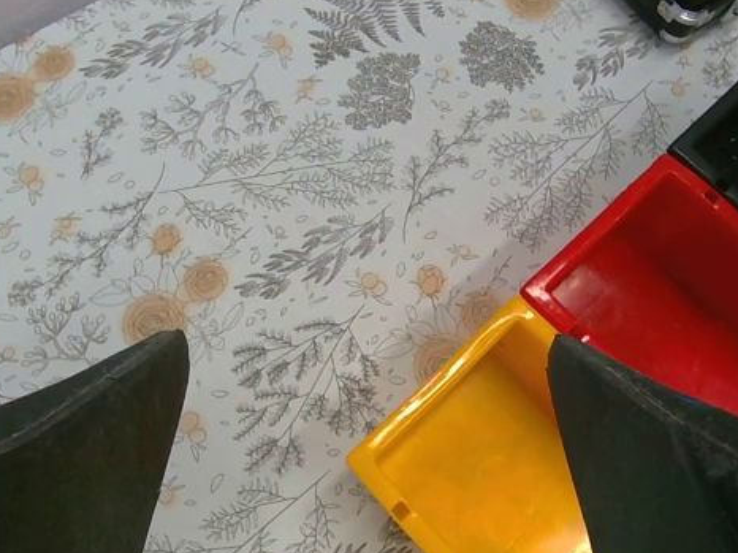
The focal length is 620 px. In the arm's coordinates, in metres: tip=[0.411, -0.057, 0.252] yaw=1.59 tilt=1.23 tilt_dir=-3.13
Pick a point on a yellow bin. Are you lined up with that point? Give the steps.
Yellow bin: pixel (466, 466)
Going straight down, the gripper lands at: (365, 440)
Gap right in the picture ≈ 0.059 m
Gap up in the picture ≈ -0.014 m
Picture right, in the arm's axes = (cos(yaw), sin(yaw)) = (cos(1.59), sin(1.59)) = (-0.019, 1.000)
Picture up, in the arm's axes = (-sin(yaw), cos(yaw)) = (-1.000, -0.019)
Move = gap right * picture right + gap up * picture up = 0.059 * (-0.019, 1.000) + (-0.014) * (-1.000, -0.019) = (0.013, 0.059) m
New position = tip + move = (0.411, -0.057) + (0.013, 0.059) = (0.424, 0.002) m
Distance to move = sqrt(0.013^2 + 0.059^2) = 0.060 m
Lined up (within 0.02 m)? 0.060 >= 0.02, so no
